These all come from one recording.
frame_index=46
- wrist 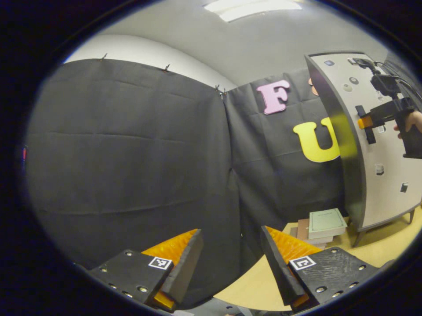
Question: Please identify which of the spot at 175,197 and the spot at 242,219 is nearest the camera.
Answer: the spot at 175,197

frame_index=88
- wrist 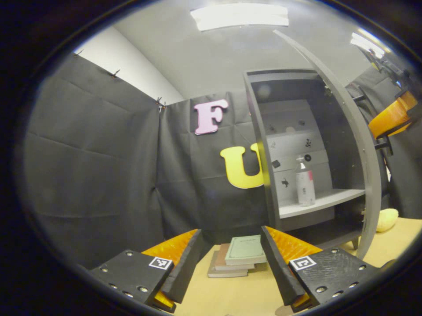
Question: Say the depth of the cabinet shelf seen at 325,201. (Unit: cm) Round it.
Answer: 37 cm

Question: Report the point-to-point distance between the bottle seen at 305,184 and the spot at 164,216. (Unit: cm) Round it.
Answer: 97 cm

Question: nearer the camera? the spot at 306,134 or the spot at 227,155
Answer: the spot at 306,134

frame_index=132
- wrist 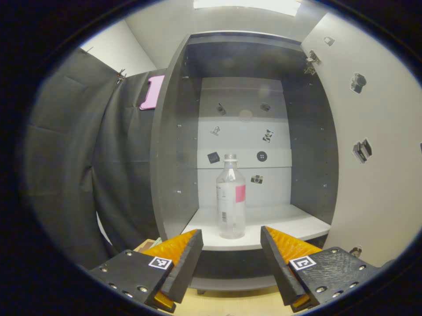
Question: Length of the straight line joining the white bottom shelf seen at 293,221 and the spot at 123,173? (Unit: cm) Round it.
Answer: 90 cm

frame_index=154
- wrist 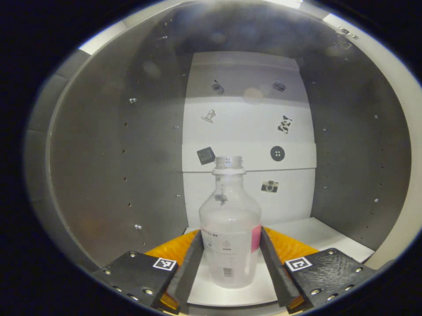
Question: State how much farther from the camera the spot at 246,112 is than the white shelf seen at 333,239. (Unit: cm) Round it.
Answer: 19 cm

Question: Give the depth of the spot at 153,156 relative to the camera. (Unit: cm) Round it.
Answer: 21 cm

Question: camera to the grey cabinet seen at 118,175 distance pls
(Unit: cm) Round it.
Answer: 13 cm

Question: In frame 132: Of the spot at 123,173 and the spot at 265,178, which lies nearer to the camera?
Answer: the spot at 265,178

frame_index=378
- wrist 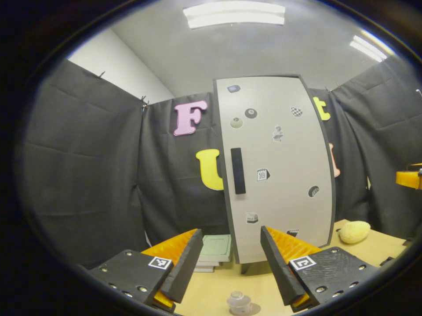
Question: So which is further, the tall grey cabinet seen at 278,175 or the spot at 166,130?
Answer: the spot at 166,130

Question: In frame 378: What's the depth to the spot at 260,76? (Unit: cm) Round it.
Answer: 53 cm

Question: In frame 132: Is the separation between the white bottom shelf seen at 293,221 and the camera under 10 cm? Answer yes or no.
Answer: no

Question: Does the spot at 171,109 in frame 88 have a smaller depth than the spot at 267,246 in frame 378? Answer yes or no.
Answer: no

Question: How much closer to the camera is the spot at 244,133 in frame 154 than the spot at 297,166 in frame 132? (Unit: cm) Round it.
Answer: 9 cm

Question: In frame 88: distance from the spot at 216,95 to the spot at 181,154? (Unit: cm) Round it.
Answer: 69 cm

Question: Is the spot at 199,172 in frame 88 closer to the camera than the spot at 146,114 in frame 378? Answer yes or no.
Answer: yes

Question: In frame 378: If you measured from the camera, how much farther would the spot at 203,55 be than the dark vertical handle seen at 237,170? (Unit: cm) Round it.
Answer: 118 cm

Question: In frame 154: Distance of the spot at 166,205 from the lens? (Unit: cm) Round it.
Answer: 25 cm

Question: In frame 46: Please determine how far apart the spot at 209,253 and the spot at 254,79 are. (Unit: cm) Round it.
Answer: 323 cm

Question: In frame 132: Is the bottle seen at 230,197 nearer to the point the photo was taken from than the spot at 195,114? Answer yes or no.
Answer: yes

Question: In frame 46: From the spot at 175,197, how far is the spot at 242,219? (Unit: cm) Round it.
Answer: 66 cm

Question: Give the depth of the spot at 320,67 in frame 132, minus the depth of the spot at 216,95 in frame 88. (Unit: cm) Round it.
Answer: -99 cm

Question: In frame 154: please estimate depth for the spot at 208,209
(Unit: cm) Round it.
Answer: 12 cm

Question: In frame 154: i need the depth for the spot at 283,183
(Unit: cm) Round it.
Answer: 33 cm

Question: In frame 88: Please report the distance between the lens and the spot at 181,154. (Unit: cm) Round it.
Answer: 108 cm

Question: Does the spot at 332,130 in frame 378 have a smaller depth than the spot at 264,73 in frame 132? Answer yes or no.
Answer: no

